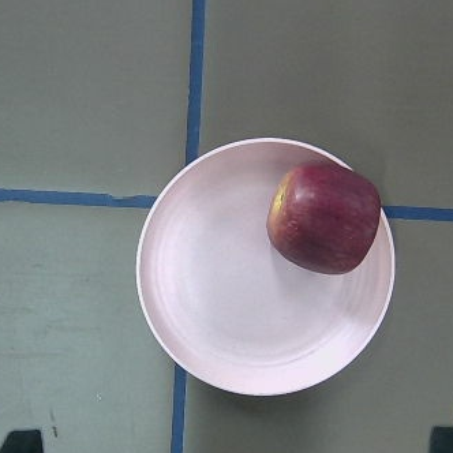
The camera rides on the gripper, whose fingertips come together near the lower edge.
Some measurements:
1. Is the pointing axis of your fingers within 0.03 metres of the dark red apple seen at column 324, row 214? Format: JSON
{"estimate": false}
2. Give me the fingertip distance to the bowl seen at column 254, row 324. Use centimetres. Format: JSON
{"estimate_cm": 35.7}
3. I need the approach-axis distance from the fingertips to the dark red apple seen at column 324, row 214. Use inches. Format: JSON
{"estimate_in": 11.1}
